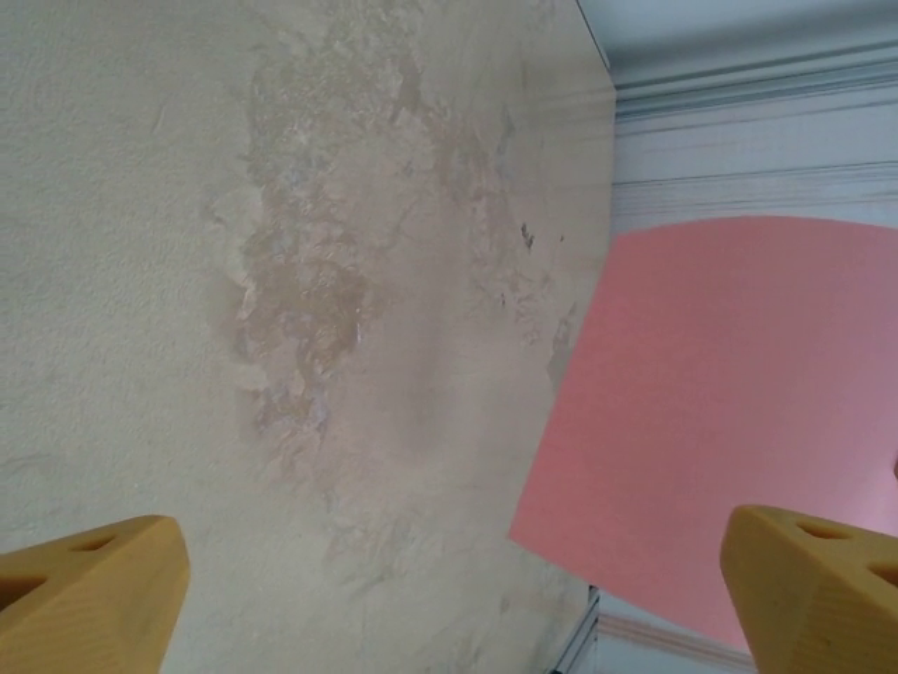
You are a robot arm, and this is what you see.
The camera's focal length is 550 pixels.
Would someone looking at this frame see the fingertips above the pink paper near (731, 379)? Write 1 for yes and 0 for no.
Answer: 0.
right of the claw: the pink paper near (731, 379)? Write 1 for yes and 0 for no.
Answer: 1
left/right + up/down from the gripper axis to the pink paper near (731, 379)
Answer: 12.6 centimeters right, 5.2 centimeters down.
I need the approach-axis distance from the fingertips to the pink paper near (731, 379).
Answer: 14.0 centimeters forward.
